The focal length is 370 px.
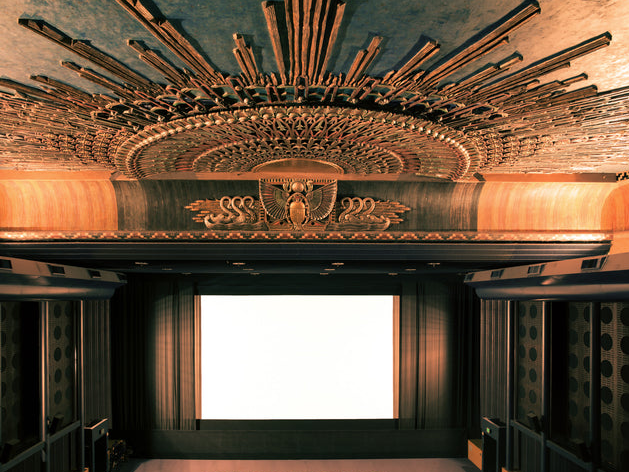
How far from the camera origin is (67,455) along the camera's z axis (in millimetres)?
8063

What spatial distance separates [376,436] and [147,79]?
11391mm

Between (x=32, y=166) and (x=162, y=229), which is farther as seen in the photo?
(x=162, y=229)

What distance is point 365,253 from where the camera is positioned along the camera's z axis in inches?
237

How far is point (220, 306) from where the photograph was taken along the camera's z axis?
36.4ft

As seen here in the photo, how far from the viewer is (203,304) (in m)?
11.0

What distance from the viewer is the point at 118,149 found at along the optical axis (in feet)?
9.68

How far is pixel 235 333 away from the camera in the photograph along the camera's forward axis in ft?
36.4

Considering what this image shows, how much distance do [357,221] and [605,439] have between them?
5.71 metres

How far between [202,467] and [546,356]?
9003 millimetres

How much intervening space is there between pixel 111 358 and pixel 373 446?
319 inches

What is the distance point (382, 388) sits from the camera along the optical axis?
1121 cm

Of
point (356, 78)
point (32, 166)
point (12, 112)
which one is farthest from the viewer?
point (32, 166)

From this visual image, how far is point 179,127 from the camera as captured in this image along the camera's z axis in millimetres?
2461

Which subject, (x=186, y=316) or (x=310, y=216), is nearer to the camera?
(x=310, y=216)

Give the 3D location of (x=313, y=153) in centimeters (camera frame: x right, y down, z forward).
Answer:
(-1, -67, 306)

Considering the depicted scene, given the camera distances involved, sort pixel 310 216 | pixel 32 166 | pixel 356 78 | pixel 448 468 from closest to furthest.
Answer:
pixel 356 78 < pixel 32 166 < pixel 310 216 < pixel 448 468

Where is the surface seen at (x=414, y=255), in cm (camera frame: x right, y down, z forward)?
(157, 31, 599)

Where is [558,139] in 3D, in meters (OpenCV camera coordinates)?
(2.02, -0.80, 3.23)

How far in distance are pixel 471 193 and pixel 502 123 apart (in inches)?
121

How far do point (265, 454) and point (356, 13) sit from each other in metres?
11.7

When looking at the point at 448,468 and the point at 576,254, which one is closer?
the point at 576,254

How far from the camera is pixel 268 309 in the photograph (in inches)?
438
